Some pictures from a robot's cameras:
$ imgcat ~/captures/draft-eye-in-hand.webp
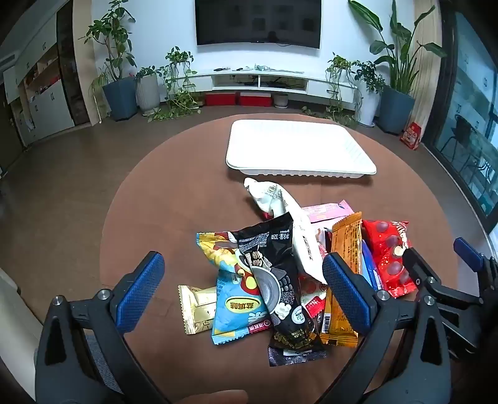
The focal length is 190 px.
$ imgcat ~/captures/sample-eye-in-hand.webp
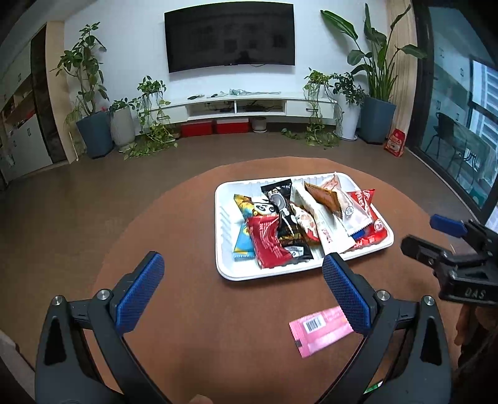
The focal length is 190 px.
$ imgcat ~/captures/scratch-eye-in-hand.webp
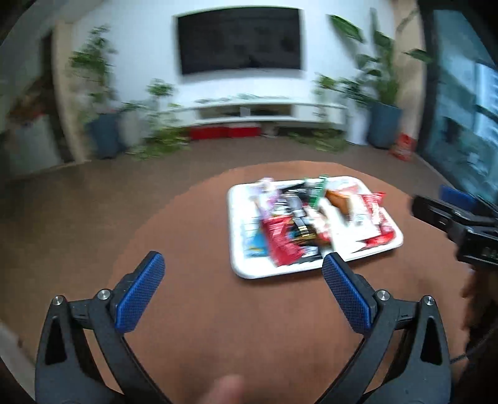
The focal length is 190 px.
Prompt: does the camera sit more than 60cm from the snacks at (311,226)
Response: No.

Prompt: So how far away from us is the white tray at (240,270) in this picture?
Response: 21.9cm.

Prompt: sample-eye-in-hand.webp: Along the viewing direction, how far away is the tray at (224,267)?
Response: 21.8cm.

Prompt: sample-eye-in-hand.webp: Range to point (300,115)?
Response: 180.7cm.

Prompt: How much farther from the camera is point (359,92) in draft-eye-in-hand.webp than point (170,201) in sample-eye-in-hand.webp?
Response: 127.0cm.

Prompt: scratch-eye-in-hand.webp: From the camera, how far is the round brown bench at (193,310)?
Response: 19.7cm.

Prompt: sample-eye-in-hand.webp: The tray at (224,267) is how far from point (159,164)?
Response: 153.8cm.

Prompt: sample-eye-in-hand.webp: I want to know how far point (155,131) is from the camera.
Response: 169.4cm.

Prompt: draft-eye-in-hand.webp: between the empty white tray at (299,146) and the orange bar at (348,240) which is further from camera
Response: The empty white tray.

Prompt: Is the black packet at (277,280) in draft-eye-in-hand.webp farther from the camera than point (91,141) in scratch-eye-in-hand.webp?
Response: No.

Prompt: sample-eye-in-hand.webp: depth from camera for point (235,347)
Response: 16.1cm.

